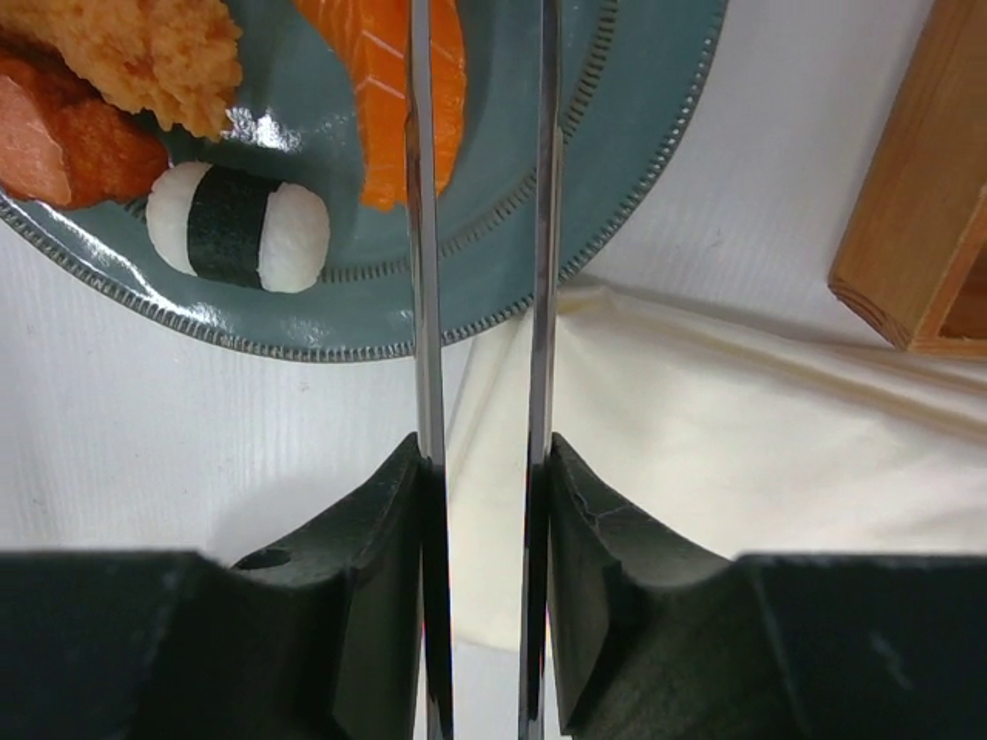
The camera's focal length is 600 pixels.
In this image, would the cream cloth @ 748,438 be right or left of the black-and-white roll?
right

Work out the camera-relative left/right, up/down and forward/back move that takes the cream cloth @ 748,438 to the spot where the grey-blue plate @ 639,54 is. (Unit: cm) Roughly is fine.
6 to the left, 11 up, 6 back

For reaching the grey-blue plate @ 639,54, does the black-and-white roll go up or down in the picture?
up

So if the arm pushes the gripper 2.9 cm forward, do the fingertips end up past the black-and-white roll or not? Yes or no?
no

